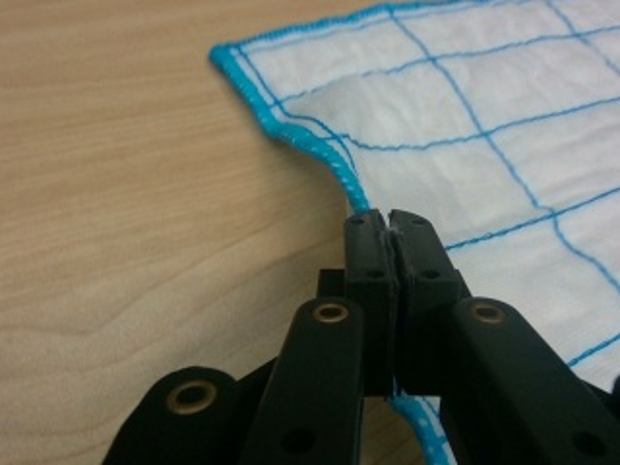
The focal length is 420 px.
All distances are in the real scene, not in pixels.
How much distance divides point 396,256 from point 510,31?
0.606 ft

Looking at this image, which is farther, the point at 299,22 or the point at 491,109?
the point at 299,22

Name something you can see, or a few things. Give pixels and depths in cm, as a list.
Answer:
- cloth (533, 124): 17.6 cm

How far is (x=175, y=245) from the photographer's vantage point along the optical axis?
5.35 inches

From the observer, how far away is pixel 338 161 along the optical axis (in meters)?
0.149

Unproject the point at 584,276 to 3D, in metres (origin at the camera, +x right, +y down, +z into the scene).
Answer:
(0.096, 0.015, 0.139)

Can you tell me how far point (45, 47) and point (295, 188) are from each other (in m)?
0.122

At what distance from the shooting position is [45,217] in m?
0.139

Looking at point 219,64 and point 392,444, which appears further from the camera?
point 219,64

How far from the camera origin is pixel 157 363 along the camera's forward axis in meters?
0.117

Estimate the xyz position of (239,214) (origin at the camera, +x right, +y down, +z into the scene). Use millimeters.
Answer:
(-23, -6, 143)

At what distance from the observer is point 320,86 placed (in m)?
0.179

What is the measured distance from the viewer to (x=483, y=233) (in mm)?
145

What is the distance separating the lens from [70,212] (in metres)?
0.140

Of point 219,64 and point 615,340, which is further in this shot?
point 219,64

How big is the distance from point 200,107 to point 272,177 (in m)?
0.044

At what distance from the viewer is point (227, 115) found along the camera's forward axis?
166 mm

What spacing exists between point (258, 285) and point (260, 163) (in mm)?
48
